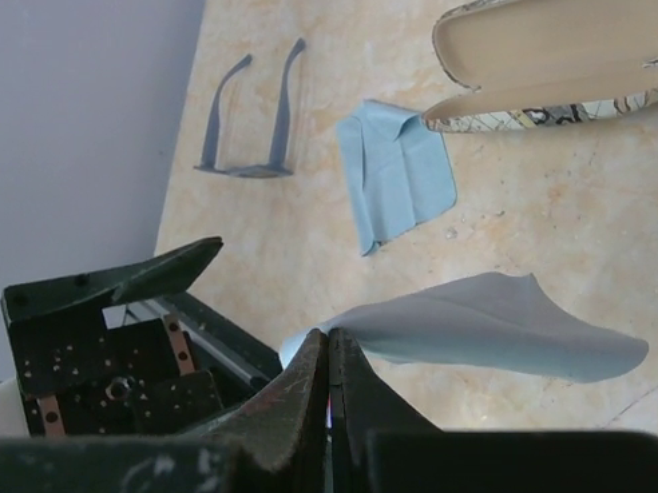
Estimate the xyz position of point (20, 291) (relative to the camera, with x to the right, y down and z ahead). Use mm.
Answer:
(-165, 24, 284)

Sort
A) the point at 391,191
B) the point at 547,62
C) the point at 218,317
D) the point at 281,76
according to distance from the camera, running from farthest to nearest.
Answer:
the point at 218,317 → the point at 281,76 → the point at 391,191 → the point at 547,62

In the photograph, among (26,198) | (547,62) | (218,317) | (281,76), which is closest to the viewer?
(547,62)

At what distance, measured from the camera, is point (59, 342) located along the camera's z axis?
0.289 m

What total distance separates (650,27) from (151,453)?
1.154 ft

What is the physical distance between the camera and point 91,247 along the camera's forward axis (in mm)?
788

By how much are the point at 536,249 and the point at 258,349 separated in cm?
33.0

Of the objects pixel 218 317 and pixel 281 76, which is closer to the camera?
pixel 281 76

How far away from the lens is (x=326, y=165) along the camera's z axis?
518mm

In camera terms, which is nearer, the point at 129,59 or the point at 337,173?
the point at 337,173

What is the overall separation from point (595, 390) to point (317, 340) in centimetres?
25.0

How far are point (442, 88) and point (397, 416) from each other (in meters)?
0.381

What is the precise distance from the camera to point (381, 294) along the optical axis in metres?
0.445

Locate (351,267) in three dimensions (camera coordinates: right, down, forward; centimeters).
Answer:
(2.0, 2.0, 47.5)

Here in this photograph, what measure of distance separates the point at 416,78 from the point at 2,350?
0.676m

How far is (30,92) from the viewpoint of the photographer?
696 mm

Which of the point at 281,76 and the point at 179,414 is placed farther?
the point at 281,76

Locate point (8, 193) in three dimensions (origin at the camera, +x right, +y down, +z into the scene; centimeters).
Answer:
(-42.4, -7.1, 70.6)

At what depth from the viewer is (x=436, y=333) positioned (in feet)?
0.539

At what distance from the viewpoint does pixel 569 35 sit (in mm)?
332

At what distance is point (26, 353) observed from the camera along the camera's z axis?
279 mm

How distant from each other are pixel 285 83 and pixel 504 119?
318 mm

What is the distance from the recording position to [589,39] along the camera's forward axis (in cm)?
32.5
